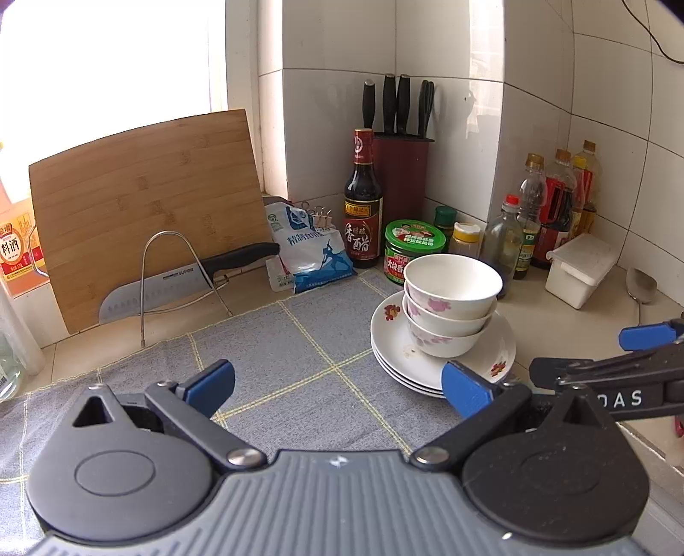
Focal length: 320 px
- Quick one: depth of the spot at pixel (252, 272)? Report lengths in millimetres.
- about 561 mm
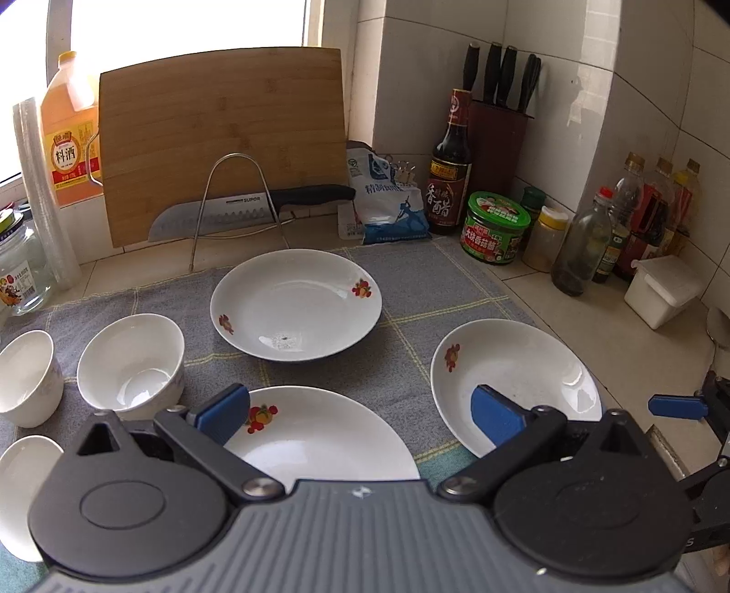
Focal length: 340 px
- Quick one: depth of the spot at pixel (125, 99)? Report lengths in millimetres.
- about 302 mm
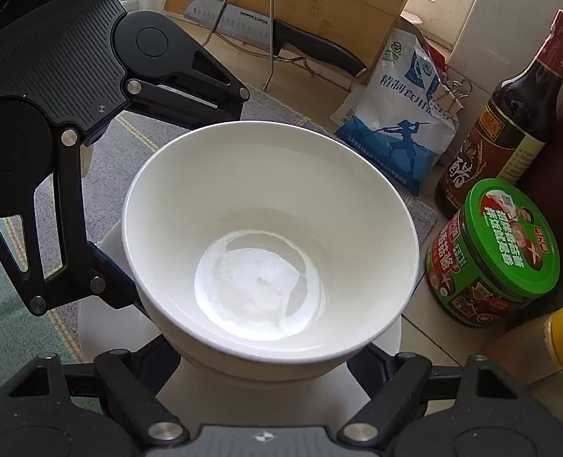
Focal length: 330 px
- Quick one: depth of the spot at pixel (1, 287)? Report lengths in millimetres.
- about 184 mm
